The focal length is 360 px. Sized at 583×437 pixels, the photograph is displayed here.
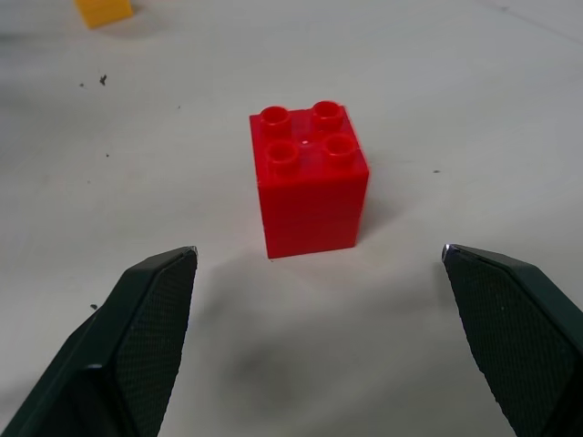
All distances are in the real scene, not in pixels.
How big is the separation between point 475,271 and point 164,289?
0.07 meters

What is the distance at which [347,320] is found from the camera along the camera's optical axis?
0.11m

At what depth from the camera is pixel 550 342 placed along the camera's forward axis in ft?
0.20

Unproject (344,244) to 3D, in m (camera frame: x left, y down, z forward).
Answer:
(-0.019, 0.009, 0.120)

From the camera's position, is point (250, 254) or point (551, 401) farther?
point (250, 254)

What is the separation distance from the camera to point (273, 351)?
99 mm

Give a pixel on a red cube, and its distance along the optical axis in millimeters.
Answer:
(310, 177), 97 millimeters

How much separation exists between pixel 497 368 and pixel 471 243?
5.3 centimetres

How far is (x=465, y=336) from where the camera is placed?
9.6 cm

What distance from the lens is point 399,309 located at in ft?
0.35

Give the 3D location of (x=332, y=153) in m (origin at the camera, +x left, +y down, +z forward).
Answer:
(-0.012, -0.017, 0.096)

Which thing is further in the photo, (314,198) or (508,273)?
(314,198)

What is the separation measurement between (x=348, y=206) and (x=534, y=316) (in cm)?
5.3

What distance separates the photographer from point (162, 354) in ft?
0.24

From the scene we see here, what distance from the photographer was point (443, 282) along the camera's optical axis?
0.11 meters

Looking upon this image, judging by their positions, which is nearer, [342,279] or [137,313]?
[137,313]

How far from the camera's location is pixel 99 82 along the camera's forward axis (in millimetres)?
189

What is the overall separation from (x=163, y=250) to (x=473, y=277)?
9.2cm
